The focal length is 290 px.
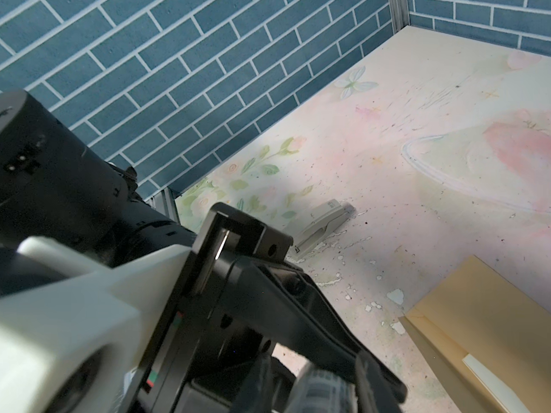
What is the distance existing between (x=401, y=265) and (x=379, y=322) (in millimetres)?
75

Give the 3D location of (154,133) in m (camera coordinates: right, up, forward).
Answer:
(-0.263, 0.151, 0.675)

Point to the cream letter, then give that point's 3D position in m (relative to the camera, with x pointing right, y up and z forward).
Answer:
[513,401], at (0.222, -0.170, 0.243)

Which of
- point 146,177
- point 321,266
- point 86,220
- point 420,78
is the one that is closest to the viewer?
point 86,220

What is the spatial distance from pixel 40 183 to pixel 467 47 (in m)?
0.708

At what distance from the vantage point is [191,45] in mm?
610

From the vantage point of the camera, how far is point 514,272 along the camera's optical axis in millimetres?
298

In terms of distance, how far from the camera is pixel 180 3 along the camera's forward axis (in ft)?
1.863

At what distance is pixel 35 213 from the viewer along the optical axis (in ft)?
0.466

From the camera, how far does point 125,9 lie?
0.545 meters

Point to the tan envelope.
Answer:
(534, 335)

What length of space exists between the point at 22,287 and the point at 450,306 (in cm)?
36.6

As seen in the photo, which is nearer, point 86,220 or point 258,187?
point 86,220

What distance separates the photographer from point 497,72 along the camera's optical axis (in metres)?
0.473

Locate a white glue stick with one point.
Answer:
[318,405]

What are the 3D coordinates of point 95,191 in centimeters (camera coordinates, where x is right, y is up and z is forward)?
(-9.1, 0.7, 16.0)

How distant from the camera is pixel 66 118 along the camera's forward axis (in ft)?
1.974

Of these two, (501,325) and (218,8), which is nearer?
(501,325)

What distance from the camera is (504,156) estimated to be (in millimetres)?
380

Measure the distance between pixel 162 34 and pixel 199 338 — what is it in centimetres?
61.4
